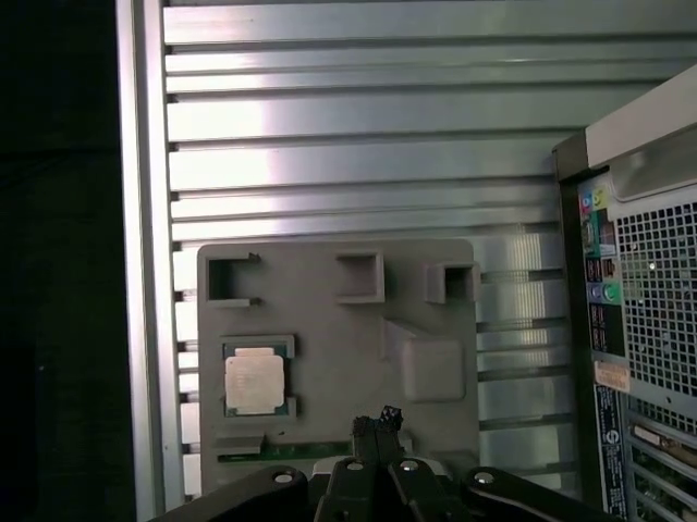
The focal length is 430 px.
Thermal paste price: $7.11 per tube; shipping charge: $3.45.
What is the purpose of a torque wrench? A torque wrench is used to tighten a fastener to a specified torque.
What's the additional depth of the point at (56,202) compared with the cpu near (254,382)? Round it. around 33 in
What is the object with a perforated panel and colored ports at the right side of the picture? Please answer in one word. Computer
Determine whether the grey fixture near (327,315) or the point at (70,322) is closer to the camera. the grey fixture near (327,315)
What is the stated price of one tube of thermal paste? $7.11 per tube
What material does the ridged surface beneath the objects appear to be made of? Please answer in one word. Metal
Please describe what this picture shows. A black gripper is positioned over a grey fixture holding computer parts on a ridged, shiny surface, with a computer case at the right.
Answer this for the image: the point at (81,49) closer to the camera than the spot near (359,141)? no
